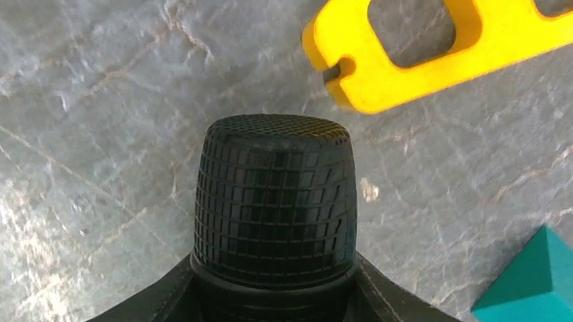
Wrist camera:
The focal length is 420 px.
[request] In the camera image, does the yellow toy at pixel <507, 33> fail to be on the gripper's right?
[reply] no
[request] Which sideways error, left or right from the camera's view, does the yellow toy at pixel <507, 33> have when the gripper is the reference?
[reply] right
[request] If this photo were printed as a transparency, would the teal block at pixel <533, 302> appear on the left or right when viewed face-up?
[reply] right
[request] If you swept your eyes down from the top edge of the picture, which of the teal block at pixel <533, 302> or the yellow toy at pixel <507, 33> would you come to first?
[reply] the yellow toy
